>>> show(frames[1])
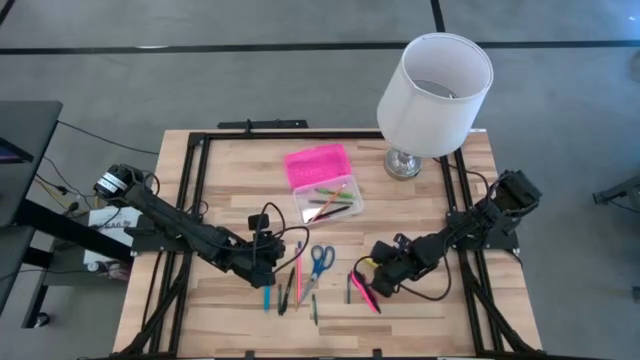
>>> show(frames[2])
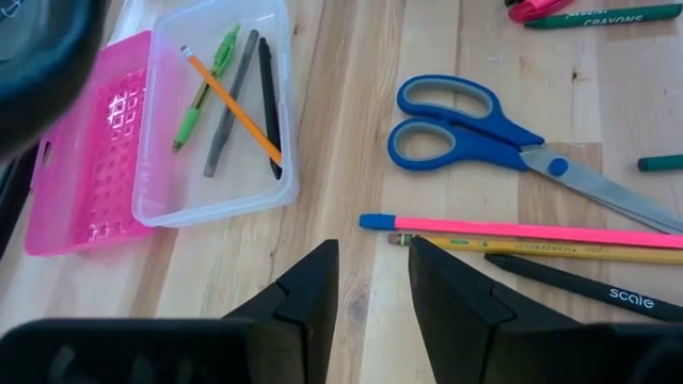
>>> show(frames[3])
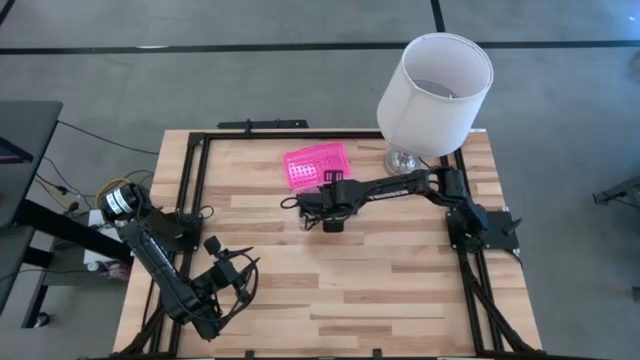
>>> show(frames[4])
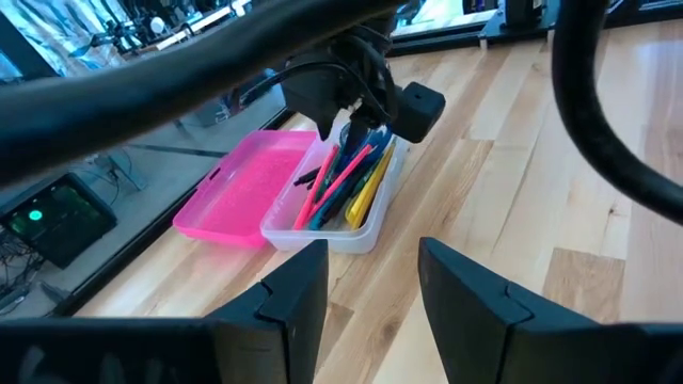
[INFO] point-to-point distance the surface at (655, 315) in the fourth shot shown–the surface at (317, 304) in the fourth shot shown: 0.256 metres.
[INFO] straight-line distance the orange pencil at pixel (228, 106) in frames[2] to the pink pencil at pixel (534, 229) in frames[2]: 0.253 metres.
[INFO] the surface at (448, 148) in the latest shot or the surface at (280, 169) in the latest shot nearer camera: The surface at (448, 148) in the latest shot.
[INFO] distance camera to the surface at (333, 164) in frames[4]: 0.429 metres.
